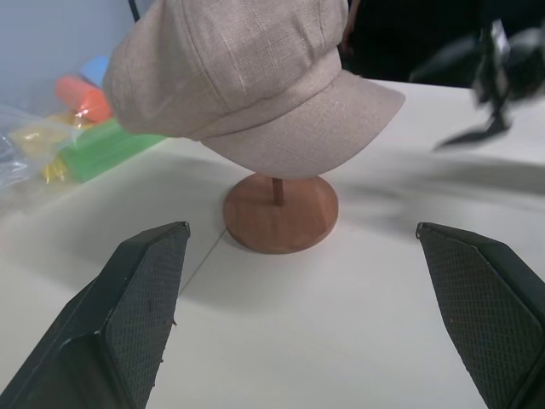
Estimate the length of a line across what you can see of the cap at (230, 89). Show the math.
True size ≈ 21.5 cm
Edge pixels: (104, 89), (387, 89)
Apparent size = 387 - 104 = 283 px
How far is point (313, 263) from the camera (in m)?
0.327
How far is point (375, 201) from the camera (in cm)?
38.5
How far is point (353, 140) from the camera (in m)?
0.242
